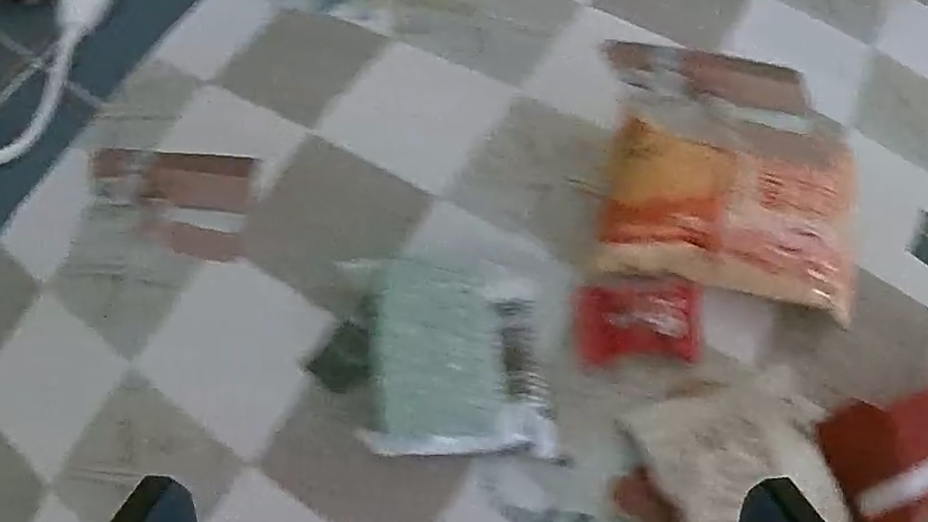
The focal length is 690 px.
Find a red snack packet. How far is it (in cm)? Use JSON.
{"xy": [624, 318], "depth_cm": 22.9}
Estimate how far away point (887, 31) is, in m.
0.287
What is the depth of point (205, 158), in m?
0.287
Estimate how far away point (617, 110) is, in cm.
27.7
